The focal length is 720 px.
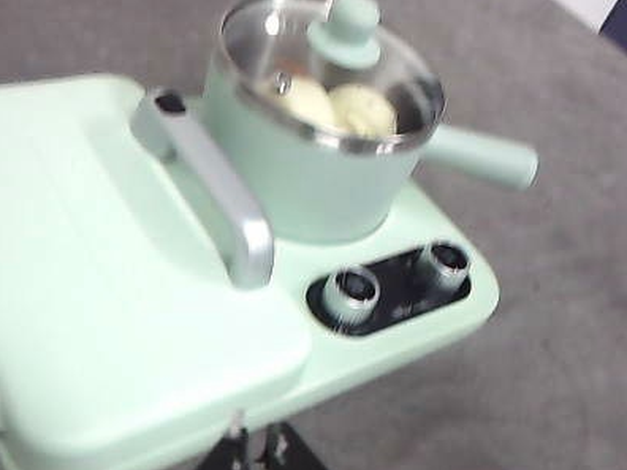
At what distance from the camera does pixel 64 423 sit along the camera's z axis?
31.1 centimetres

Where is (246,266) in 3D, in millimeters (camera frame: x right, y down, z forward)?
(-36, 17, 382)

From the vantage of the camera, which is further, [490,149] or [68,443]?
[490,149]

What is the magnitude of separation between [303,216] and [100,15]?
370 millimetres

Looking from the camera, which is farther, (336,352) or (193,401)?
(336,352)

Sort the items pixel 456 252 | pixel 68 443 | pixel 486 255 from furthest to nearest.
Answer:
pixel 486 255, pixel 456 252, pixel 68 443

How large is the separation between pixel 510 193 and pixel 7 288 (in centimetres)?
49.9

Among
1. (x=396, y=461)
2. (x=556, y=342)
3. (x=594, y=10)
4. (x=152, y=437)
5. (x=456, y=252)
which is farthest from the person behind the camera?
(x=594, y=10)

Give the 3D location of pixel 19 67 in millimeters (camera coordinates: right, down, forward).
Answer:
(-251, -144, 609)

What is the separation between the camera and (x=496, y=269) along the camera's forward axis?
2.042 ft

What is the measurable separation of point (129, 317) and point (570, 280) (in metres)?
0.43

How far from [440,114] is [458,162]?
0.05 m

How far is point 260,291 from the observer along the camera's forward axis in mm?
394

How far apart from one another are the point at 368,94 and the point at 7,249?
9.53 inches

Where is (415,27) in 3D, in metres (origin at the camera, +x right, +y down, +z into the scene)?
(0.121, -0.248, 0.890)

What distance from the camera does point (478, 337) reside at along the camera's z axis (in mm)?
559

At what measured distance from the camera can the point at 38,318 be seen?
1.121 ft

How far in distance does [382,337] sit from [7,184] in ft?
0.78

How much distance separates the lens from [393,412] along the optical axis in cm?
48.3

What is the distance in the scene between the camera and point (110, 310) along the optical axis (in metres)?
0.36

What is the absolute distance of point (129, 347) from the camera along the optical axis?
1.133 ft

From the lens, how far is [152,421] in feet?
1.08
